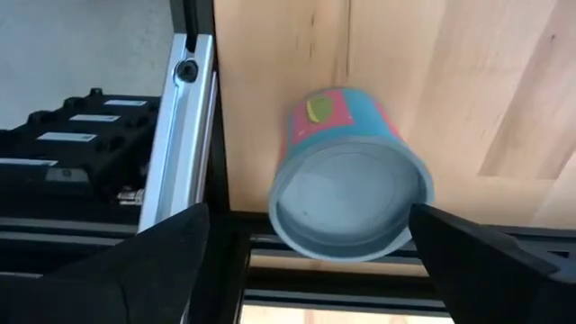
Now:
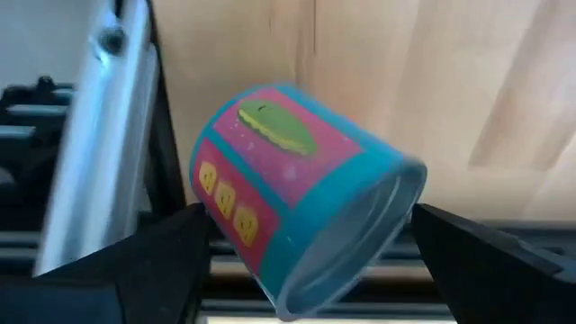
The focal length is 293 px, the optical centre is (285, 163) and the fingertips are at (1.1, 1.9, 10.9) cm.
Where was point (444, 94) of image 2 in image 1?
[458, 111]
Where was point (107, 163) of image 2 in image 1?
[185, 163]
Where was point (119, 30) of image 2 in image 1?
[192, 61]
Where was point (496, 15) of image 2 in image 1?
[503, 47]
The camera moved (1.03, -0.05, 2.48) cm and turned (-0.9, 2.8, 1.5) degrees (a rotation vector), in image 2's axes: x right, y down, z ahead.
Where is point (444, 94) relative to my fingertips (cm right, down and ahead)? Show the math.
Match in image 1: (458, 111)
Lens distortion: small
With the camera's turn undone = (458, 111) rotated by (0.9, -2.8, -1.5) degrees = (438, 103)
Shift in y = 103 - 94 = 9 px, too small to triangulate
Depth by eye: about 13.4 cm
Right of the camera = (x - centre x) * depth / focal length = (444 - 285) * 13.4 / 293 = 7.3 cm
Down from the camera = (y - centre y) * depth / focal length = (94 - 163) * 13.4 / 293 = -3.2 cm
From the fingertips = (right, down, depth) - fingertips = (7.3, -3.2, 13.4) - (1.1, 1.9, 10.9) = (6.2, -5.1, 2.5) cm
Would closing now pinch that exact spot? no
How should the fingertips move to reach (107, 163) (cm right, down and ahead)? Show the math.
Match in image 1: (185, 163)
Lens distortion: small
With the camera's turn undone = (185, 163) rotated by (0.9, -2.8, -1.5) degrees = (169, 161)
Shift in x = 169 - 107 = 62 px
Pixels from centre = 169 - 285 = -116 px
Depth = (focal length * move right - pixels from centre * move ahead) / shift = (293 * 1.03 - (-116) * 2.48) / 62 = (301.79 - (-287.68)) / 62 = 589.47 / 62 = 9.5 cm
Right of the camera = (x - centre x) * depth / focal length = (107 - 285) * 9.5 / 293 = -5.8 cm
Down from the camera = (y - centre y) * depth / focal length = (163 - 163) * 9.5 / 293 = 0.0 cm
From the fingertips = (right, down, depth) - fingertips = (-5.8, 0.0, 9.5) - (1.1, 1.9, 10.9) = (-6.9, -1.9, -1.4) cm
Would closing now pinch that exact spot? no
